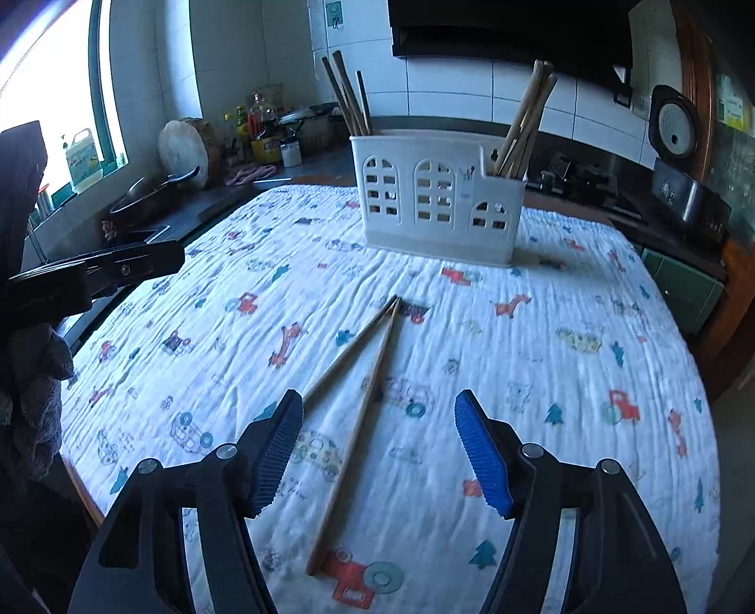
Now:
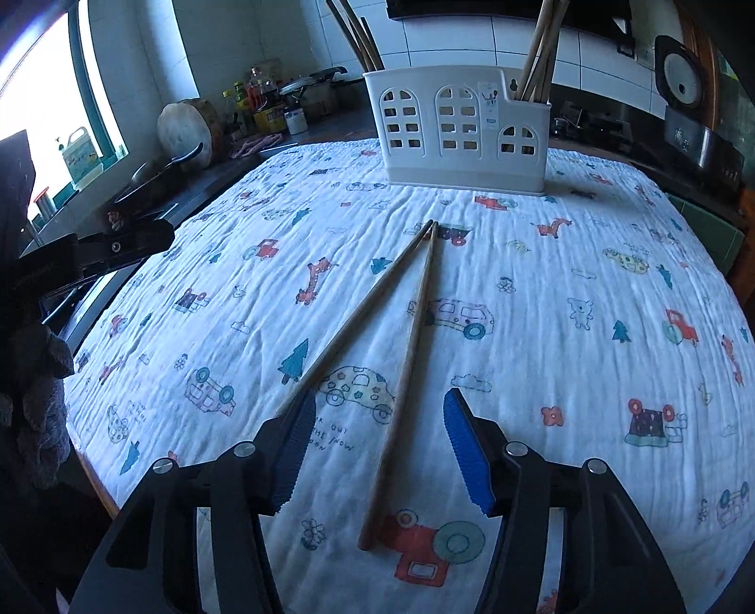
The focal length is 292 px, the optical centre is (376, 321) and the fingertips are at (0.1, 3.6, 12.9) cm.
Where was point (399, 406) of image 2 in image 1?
[344, 469]
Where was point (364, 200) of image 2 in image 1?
[340, 262]
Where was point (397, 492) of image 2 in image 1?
[337, 535]
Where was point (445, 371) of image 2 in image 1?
[386, 443]
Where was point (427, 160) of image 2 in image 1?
[402, 228]
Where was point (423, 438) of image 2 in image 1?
[362, 497]
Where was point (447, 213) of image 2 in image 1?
[412, 286]
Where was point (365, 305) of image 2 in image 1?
[327, 376]
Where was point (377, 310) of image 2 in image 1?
[336, 382]
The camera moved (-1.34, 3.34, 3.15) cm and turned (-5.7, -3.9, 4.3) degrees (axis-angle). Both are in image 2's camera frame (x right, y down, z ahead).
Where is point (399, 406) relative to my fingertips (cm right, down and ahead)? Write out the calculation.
Same point in image 1: (344, 469)
Lens distortion: too large to triangulate
Estimated depth: about 14.0 cm
Right of the camera = (x - centre x) * depth / focal length = (399 - 376) * 14.0 / 292 = 1.1 cm
Down from the camera = (y - centre y) * depth / focal length = (406 - 321) * 14.0 / 292 = 4.1 cm
Offset = (right, down, depth) - fingertips = (1.1, 4.1, 14.0) - (0.1, 3.6, 12.9) = (1.0, 0.5, 1.1) cm
Between the fingers? maybe
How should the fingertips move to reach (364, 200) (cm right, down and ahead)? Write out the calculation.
Same point in image 1: (340, 262)
Lens distortion: too large to triangulate
Estimated depth: about 30.2 cm
Right of the camera: about -1.2 cm
Down from the camera: about -13.4 cm
Offset = (right, down, depth) - fingertips = (-1.2, -13.4, 30.2) - (0.1, 3.6, 12.9) = (-1.3, -17.0, 17.3) cm
Between the fingers? no
